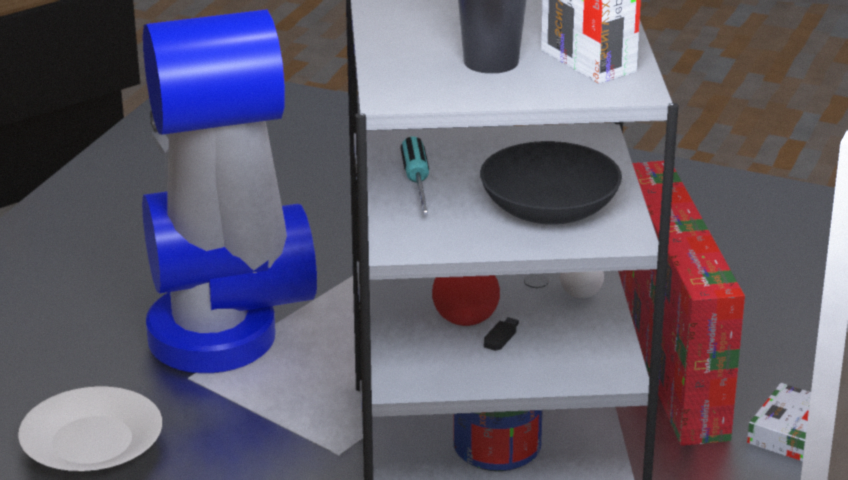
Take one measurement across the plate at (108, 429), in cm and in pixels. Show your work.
Actual size ≈ 14.1 cm
Edges: (19, 429), (160, 429)
Apparent size = 160 - 19 = 141 px
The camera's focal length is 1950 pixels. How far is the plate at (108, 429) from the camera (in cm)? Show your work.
Depth = focal length · actual size / apparent size = 1950 · 14.1 / 141 = 195.0 cm
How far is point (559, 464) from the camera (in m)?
1.911
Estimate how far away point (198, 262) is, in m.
2.013
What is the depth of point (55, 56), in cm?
273.8
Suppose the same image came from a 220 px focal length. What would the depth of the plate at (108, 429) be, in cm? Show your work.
Depth = focal length · actual size / apparent size = 220 · 14.1 / 141 = 22.0 cm
